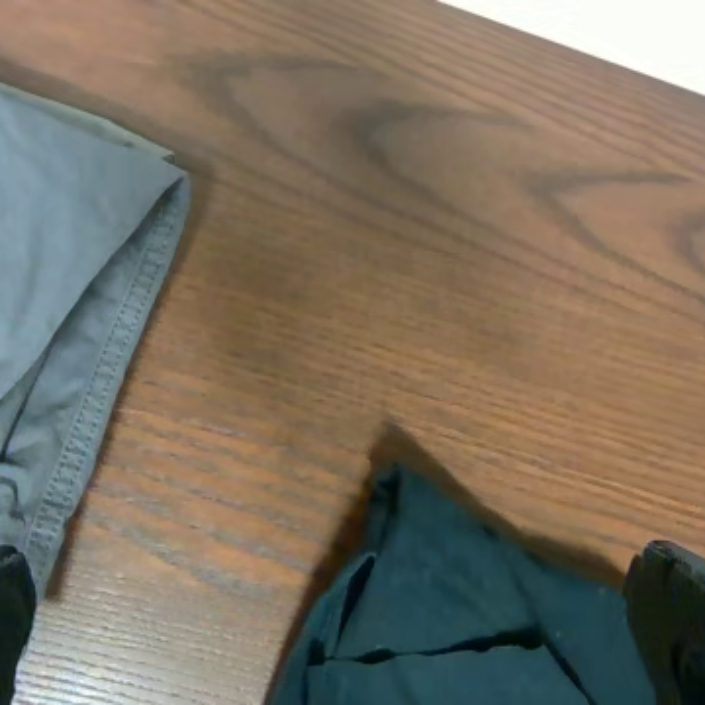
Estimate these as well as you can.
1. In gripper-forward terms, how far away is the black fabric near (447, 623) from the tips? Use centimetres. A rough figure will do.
Around 14 centimetres to go.
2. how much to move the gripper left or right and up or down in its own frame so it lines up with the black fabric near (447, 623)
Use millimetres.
Shift 55 millimetres to the right and 174 millimetres down.
